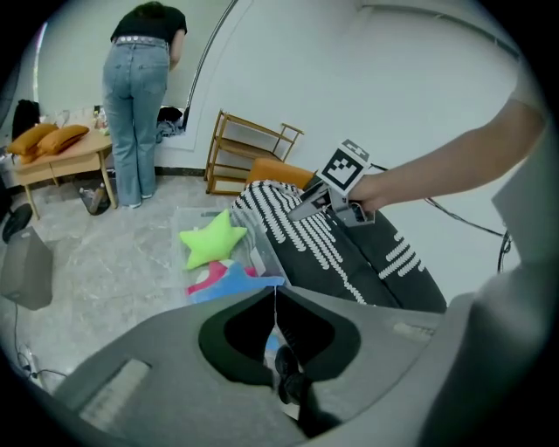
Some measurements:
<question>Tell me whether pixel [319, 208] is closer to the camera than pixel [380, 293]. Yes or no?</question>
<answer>Yes.</answer>
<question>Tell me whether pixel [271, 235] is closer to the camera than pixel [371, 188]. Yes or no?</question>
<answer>No.</answer>
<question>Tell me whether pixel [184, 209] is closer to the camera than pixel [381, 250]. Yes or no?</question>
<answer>Yes.</answer>
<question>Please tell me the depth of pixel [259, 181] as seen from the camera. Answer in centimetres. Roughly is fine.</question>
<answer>83 centimeters.</answer>
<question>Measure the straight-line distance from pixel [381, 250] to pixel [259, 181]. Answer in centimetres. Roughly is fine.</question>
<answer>94 centimeters.</answer>
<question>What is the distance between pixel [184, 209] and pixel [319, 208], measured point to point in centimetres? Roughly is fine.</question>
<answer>62 centimeters.</answer>
